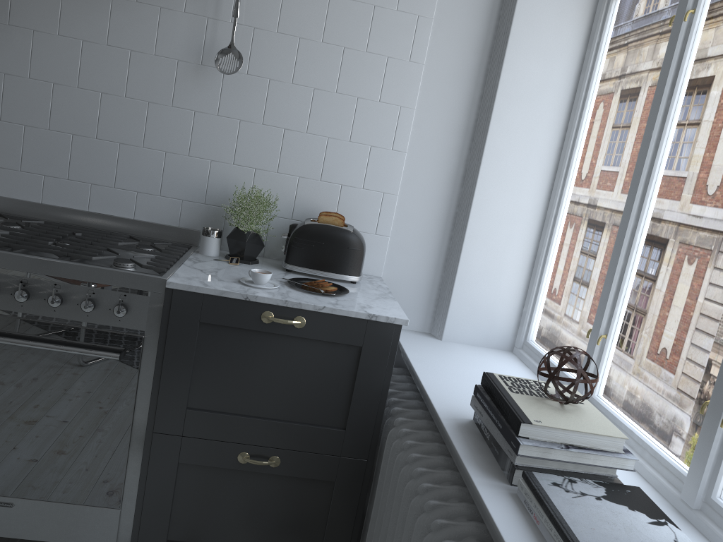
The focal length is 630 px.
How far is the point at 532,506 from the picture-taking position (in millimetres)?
1284

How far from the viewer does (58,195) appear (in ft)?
7.63

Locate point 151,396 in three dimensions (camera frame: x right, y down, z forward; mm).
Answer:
(-631, 376, 1880)

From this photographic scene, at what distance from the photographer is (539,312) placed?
2439 mm

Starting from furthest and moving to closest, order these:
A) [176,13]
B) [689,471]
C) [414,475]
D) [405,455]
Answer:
[176,13] > [405,455] > [414,475] > [689,471]

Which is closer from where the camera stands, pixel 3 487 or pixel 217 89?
pixel 3 487

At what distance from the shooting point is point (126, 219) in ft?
7.72

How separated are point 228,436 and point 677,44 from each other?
5.70ft

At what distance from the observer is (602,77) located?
7.37ft

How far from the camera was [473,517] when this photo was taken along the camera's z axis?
149 cm

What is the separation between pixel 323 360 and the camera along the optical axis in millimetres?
1918

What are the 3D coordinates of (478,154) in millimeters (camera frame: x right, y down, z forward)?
(446, -444, 2392)

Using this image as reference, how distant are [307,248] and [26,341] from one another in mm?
928

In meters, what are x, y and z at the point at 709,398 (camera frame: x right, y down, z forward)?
(0.81, 0.30, 1.45)

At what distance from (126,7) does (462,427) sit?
1831mm

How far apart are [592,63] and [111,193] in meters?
1.84

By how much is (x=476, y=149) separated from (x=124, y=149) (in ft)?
4.34

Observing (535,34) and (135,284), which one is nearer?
(135,284)

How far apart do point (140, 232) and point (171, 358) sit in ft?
2.29

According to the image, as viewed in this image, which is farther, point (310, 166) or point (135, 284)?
point (310, 166)

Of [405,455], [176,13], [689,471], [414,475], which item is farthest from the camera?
[176,13]

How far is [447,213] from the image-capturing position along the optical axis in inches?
98.0

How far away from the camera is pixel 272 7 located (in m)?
2.27
